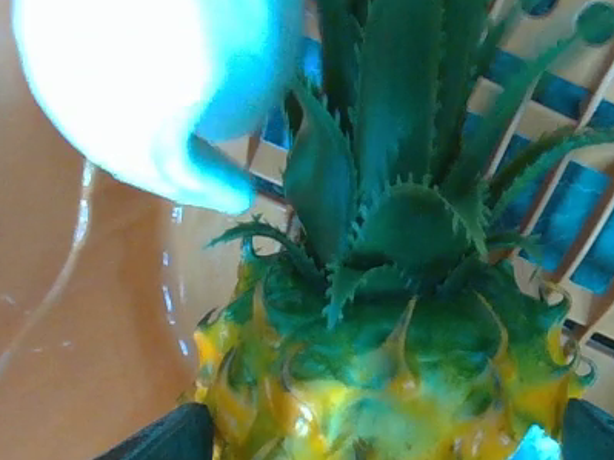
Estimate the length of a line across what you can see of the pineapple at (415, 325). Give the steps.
Actual size: about 7.2 cm
Endpoints: (230, 303), (568, 344)
Size in the image = sqrt((568 - 230)^2 + (344 - 303)^2) = 340 px
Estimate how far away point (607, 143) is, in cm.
16.5
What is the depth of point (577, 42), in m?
0.158
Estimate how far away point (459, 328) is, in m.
0.124
